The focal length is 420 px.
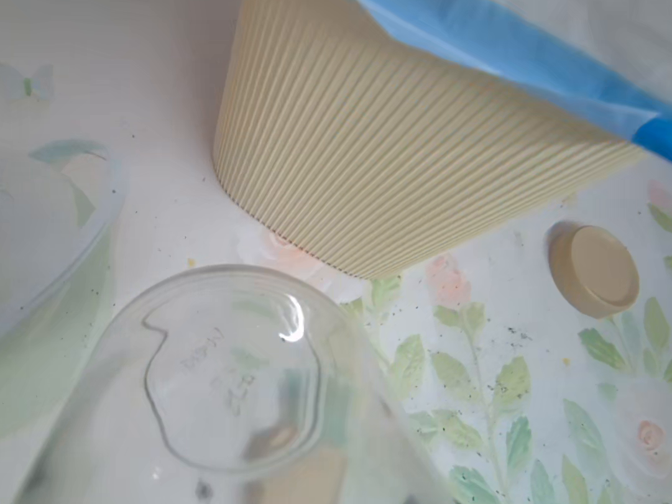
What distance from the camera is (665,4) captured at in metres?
0.14

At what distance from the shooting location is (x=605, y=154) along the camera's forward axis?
0.21 meters

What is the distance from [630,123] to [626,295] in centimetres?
36.4

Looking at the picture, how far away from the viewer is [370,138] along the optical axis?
22.6 centimetres

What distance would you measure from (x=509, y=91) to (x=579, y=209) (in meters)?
0.38

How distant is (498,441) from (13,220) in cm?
40.0

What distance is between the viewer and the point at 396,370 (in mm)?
346

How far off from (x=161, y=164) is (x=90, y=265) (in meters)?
0.10

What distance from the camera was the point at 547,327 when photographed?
0.43 metres

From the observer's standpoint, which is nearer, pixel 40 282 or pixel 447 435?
pixel 40 282

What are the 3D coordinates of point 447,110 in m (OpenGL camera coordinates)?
(0.044, 0.056, -0.199)

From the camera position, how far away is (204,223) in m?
0.31

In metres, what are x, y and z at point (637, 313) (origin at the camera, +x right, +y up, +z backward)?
(0.288, -0.061, -0.499)

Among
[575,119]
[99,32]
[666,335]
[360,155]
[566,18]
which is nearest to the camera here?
[566,18]

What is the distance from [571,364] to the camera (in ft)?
1.42

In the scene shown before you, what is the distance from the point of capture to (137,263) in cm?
27.8

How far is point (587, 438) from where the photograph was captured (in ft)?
1.34

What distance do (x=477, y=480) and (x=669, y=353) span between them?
0.27m

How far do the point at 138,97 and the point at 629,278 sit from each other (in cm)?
48.3

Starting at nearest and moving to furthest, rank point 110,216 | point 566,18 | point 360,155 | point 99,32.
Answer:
point 566,18 < point 360,155 < point 110,216 < point 99,32

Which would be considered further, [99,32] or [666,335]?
[666,335]

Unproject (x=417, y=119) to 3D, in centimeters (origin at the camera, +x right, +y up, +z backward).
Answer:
(3.3, 5.5, -20.7)

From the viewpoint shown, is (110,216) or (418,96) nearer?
(418,96)
